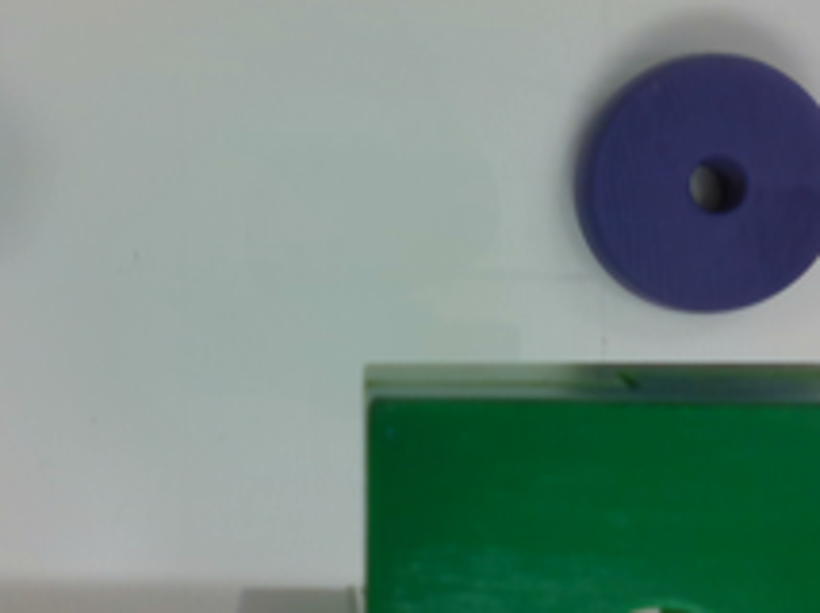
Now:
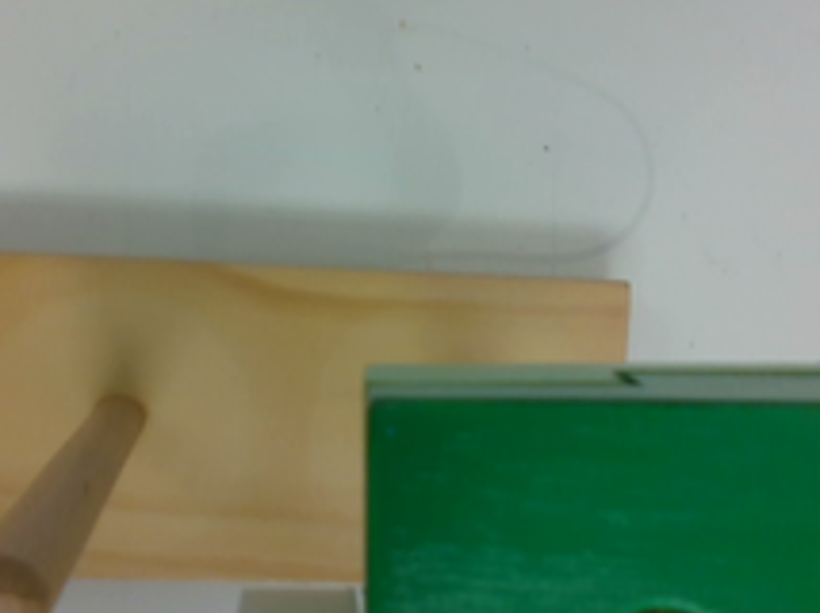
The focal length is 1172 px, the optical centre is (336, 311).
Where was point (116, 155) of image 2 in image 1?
[223, 544]
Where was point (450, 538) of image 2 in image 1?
moved
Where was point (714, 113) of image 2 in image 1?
hidden
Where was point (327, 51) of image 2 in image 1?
hidden
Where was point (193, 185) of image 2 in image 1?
[293, 569]
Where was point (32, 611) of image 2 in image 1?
out of view
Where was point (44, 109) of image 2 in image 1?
[157, 504]
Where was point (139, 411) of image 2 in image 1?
out of view
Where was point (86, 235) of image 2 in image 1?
out of view
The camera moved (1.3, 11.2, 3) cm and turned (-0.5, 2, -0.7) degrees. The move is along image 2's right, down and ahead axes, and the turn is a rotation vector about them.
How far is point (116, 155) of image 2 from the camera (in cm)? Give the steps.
Same point in image 1: (223, 544)
Lens distortion: small
Corrected for the turn = (223, 544) rotated by (0.5, -2, 0.7) degrees = (179, 533)
Parallax in y = 533 - 155 = 378 px
Pixels from centre = 533 - 311 = 222 px
Depth = (focal length * move down - pixels from centre * move ahead) / parallax = (1172 * 11.2 - 222 * 3) / 378 = (13126.4 - 666) / 378 = 12460.4 / 378 = 33.0 cm
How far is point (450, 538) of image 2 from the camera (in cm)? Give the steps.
Same point in image 1: it moved, so can't triangulate
Depth: about 11.3 cm
